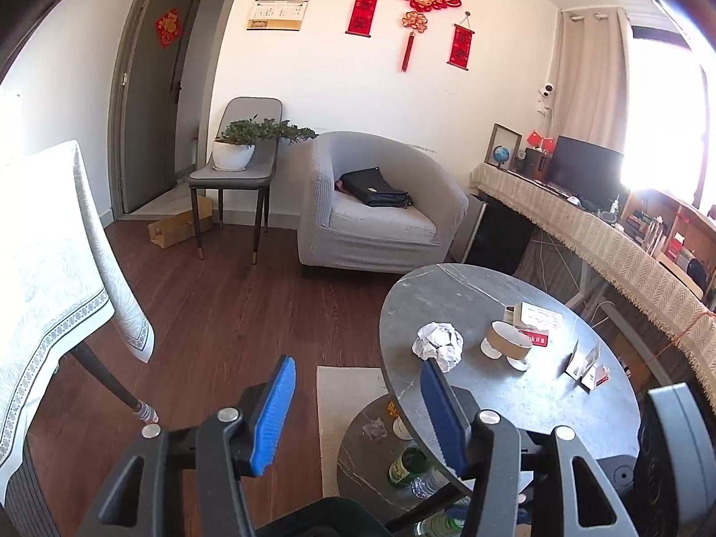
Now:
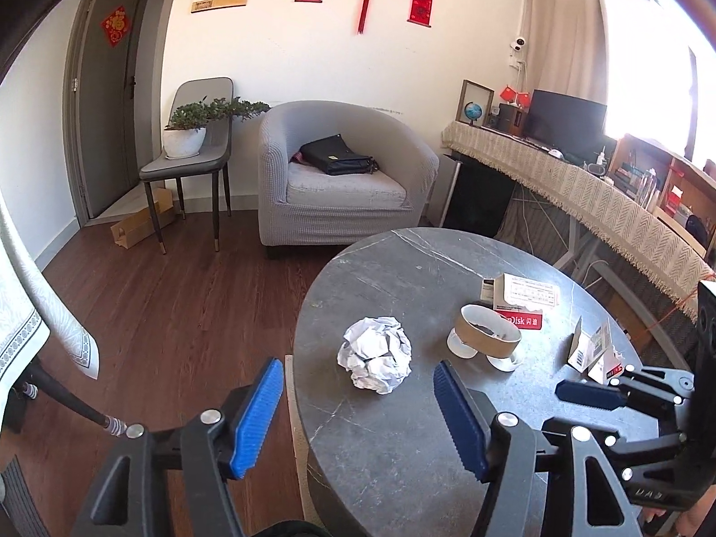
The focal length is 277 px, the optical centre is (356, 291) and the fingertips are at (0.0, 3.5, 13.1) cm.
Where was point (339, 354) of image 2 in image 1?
[413, 345]
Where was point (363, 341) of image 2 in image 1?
[435, 335]
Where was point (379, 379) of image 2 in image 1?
[444, 360]
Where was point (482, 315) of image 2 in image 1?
[506, 328]
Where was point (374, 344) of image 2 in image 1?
[441, 337]
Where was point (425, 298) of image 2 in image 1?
[464, 316]
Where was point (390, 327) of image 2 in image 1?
[450, 329]
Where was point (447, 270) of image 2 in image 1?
[479, 298]
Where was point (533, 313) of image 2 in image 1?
[541, 333]
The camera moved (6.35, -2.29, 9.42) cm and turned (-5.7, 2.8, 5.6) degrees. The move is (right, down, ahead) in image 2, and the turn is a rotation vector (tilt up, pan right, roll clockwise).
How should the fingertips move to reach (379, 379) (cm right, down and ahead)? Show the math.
Same point in image 1: (444, 360)
Lens distortion: small
With the camera's turn undone = (444, 360) rotated by (5.7, -2.8, -5.6) degrees = (433, 323)
Shift in y = 323 − 379 = -56 px
Pixels from centre = 323 − 291 = 32 px
Depth = (focal length × move down − pixels from centre × move ahead) ÷ shift = (277 × (-2.29) − 32 × 9.42) ÷ (-56) = (-634.33 − 301.44) ÷ (-56) = -935.77 ÷ (-56) = 16.7 cm
Right of the camera ≈ 1.4 cm
Down from the camera ≈ 5.5 cm
From the fingertips = (right, down, depth) − fingertips = (1.4, 5.5, 16.7) − (0.0, 3.5, 13.1) = (1.4, 2.0, 3.6) cm
Would closing now pinch that exact spot? no
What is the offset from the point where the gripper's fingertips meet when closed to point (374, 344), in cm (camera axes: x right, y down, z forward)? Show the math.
Same point in image 1: (441, 337)
Lens distortion: too large to triangulate
Depth ≈ 17.8 cm
Right of the camera = (x − centre x) × depth ÷ focal length = (374 − 356) × 17.8 ÷ 277 = 1.2 cm
Down from the camera = (y − centre y) × depth ÷ focal length = (344 − 291) × 17.8 ÷ 277 = 3.4 cm
From the fingertips = (right, down, depth) − fingertips = (1.2, 3.4, 17.8) − (0.0, 3.5, 13.1) = (1.2, -0.1, 4.7) cm
Would closing now pinch that exact spot? no
